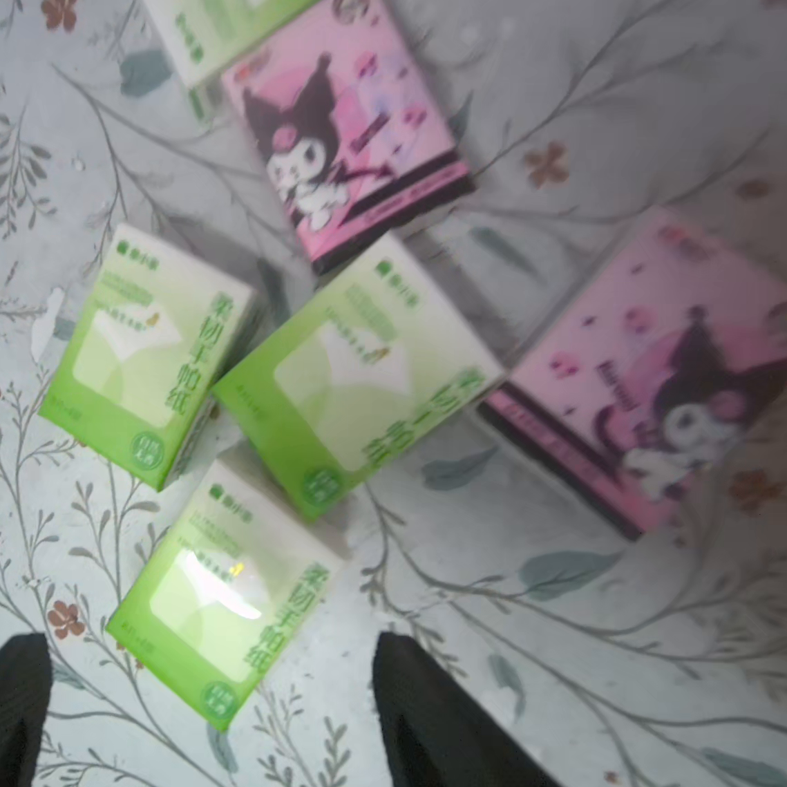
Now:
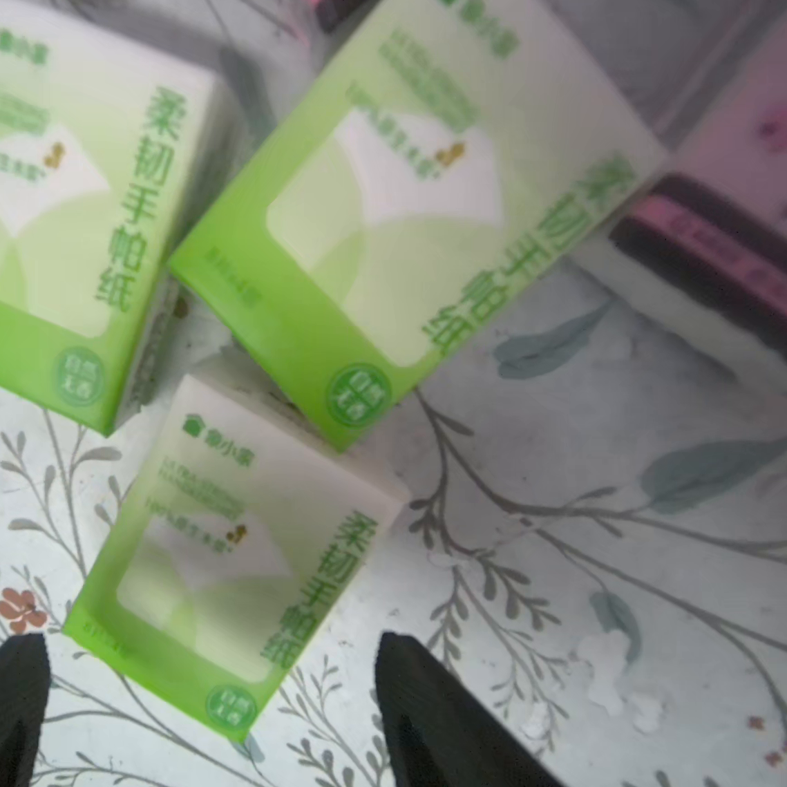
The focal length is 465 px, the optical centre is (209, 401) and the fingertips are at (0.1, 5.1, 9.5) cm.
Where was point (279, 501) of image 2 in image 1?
[266, 549]
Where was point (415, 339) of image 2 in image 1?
[358, 455]
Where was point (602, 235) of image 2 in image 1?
[472, 409]
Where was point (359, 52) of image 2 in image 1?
[333, 292]
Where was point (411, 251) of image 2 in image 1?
[357, 403]
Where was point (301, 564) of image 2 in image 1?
[277, 594]
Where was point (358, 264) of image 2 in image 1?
[326, 407]
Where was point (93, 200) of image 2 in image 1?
[172, 347]
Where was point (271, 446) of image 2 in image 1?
[264, 511]
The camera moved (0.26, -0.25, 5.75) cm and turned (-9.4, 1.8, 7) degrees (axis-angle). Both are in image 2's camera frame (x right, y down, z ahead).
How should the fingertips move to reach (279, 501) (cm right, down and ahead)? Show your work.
In image 1: (266, 549)
Lens distortion: small, but non-square pixels can throw off triangulation
Depth by eye ≈ 9.8 cm
Right of the camera = (x - centre x) · depth / focal length = (279 - 209) · 9.8 / 465 = 1.5 cm
Down from the camera = (y - centre y) · depth / focal length = (501 - 401) · 9.8 / 465 = 2.1 cm
From the fingertips = (right, down, depth) - fingertips = (1.5, 2.1, 9.8) - (0.1, 5.1, 9.5) = (1.4, -3.0, 0.3) cm
If I closed now, would that point be between the fingertips? no
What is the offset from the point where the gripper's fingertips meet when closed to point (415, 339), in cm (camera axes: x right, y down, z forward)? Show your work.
In image 1: (358, 455)
Lens distortion: small
With the camera's turn undone = (358, 455) rotated by (9.4, -1.8, -7) degrees = (342, 361)
Disparity in x = 342 - 415 = -73 px
Pixels from centre = 342 - 209 = 133 px
Depth = (focal length · move right - pixels from centre · move ahead) / disparity = (465 · 0.26 - 133 · 5.75) / (-73) = (120.9 - 764.75) / (-73) = -643.85 / (-73) = 8.8 cm
Right of the camera = (x - centre x) · depth / focal length = (415 - 209) · 8.8 / 465 = 3.9 cm
Down from the camera = (y - centre y) · depth / focal length = (339 - 401) · 8.8 / 465 = -1.2 cm
From the fingertips = (right, down, depth) - fingertips = (3.9, -1.2, 8.8) - (0.1, 5.1, 9.5) = (3.8, -6.3, -0.7) cm
If I closed now, would that point be between the fingertips? no
